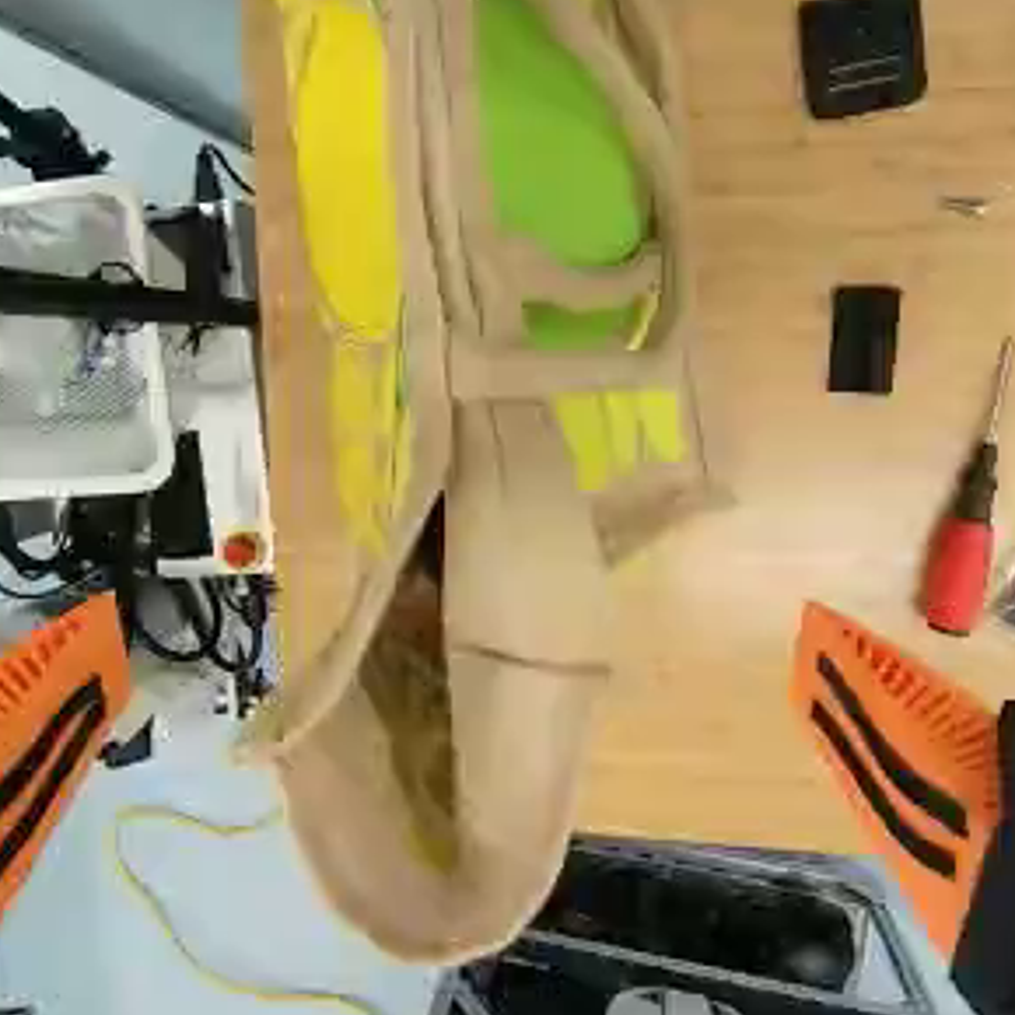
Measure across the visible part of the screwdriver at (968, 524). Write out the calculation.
Physical span ≈ 16.3 cm
Endpoints: (942, 632), (1014, 343)
Apparent span = √((1014 - 942)² + (632 - 343)²) = 298 px
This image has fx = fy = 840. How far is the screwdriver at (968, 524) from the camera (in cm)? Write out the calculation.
Depth = focal length · physical span / apparent span = 840 · 16.3 / 298 = 45.9 cm
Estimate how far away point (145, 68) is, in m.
0.87
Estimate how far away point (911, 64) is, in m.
0.45
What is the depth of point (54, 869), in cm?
144.2
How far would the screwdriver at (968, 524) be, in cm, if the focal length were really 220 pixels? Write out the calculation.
Depth = focal length · physical span / apparent span = 220 · 16.3 / 298 = 12.0 cm
